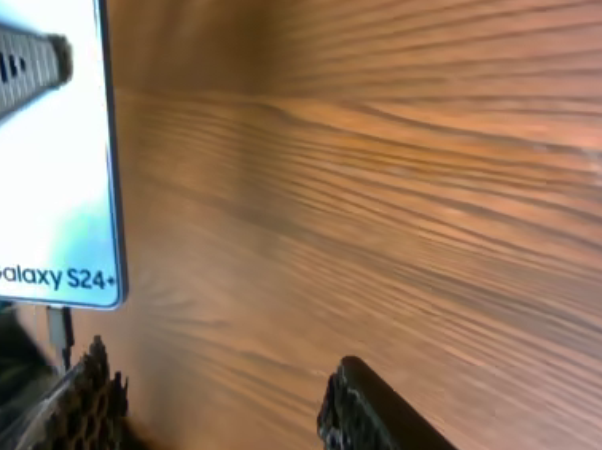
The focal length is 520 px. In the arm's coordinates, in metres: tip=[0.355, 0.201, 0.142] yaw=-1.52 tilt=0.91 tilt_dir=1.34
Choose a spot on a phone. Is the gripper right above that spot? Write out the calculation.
Phone: pixel (43, 148)
Where the gripper would land: (560, 233)
Offset right in the image: about -0.152 m
Offset up in the image: about 0.027 m
Image right, in the arm's axes = (cos(yaw), sin(yaw)) = (cos(-1.52), sin(-1.52)) = (0.051, -0.999)
Image up, in the arm's axes = (-sin(yaw), cos(yaw)) = (0.999, 0.051)
Move = offset right * image right + offset up * image up = -0.152 * (0.051, -0.999) + 0.027 * (0.999, 0.051) = (0.019, 0.153) m
Target = tip + move = (0.355, 0.201) + (0.019, 0.153) = (0.374, 0.354) m
Length of the move = sqrt(0.019^2 + 0.153^2) = 0.154 m
Lined up (within 0.02 m)? 0.154 >= 0.02, so no
